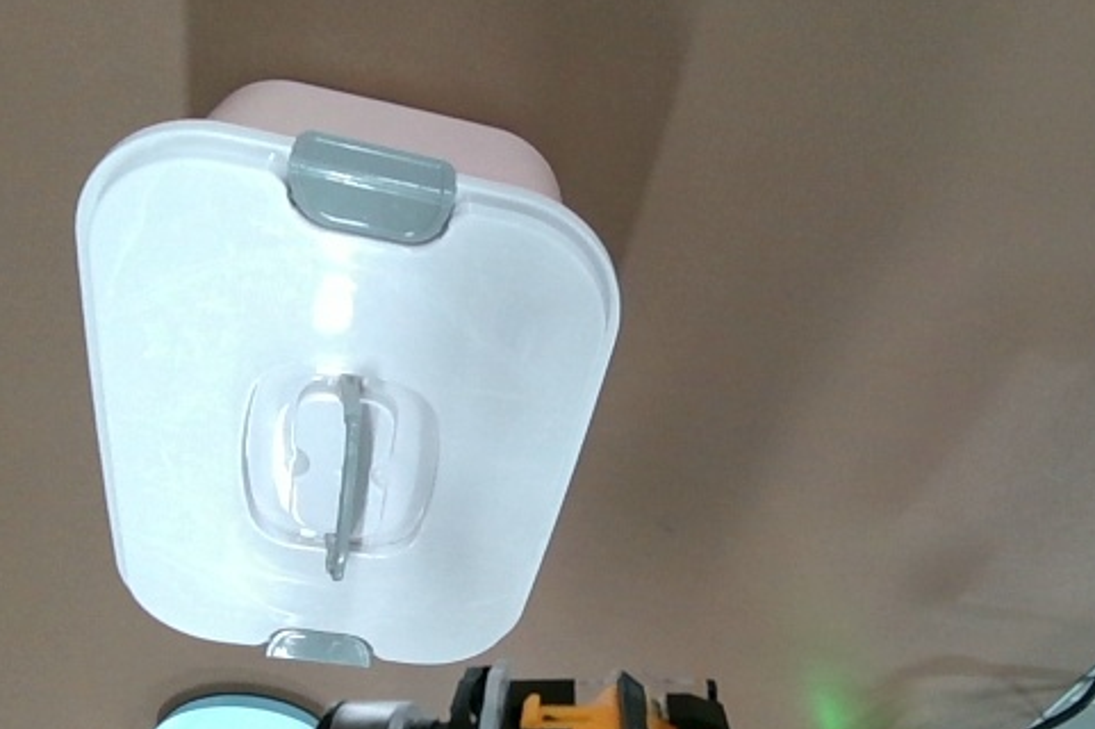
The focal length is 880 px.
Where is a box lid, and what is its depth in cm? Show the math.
Position in the image: (353, 340)
Endpoints: (90, 350), (578, 454)
Apparent size = √((578 − 90)² + (454 − 350)²) = 499 px
Real size ≈ 23.2 cm
Distance = focal length × real size / apparent size = 880 × 23.2 / 499 = 40.9 cm
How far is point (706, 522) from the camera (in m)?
0.722
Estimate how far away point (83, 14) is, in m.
0.445
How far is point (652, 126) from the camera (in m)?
0.501
